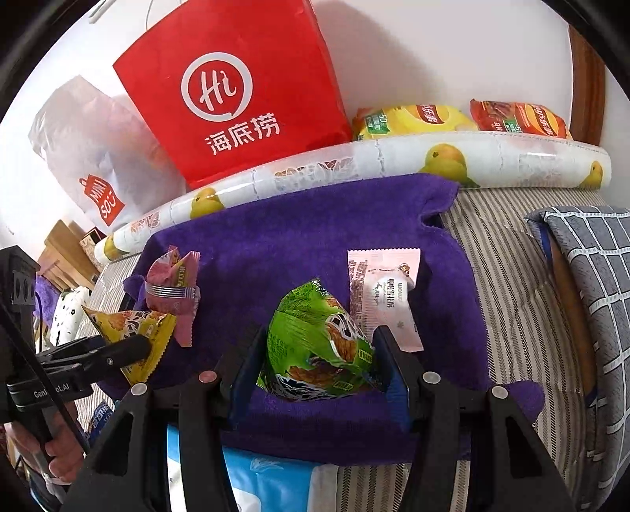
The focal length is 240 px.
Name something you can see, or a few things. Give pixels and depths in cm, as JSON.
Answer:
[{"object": "green packet", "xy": [315, 347], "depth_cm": 8.8}, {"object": "pale sachet", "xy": [382, 299], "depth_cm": 14.8}]

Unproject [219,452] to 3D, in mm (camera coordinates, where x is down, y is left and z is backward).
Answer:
(48, 26, -45)

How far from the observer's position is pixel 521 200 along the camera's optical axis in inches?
7.42

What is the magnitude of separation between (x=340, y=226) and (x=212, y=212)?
0.142m

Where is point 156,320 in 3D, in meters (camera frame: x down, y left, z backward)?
(0.043, 0.134, -0.162)

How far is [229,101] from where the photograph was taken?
0.196 meters

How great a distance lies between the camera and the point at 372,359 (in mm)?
100

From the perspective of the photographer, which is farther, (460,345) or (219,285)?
(219,285)

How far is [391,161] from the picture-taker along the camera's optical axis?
0.637 feet

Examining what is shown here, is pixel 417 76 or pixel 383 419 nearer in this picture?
pixel 383 419

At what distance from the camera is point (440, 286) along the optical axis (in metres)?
0.140

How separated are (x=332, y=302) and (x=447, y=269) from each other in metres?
0.081

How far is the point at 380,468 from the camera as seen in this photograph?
105 mm

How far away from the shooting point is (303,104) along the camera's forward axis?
20.3 centimetres

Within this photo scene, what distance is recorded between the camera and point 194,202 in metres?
0.241

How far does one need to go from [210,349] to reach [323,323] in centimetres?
13.3

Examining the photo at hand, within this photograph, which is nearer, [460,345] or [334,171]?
[460,345]

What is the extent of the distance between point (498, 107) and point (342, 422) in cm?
40.0
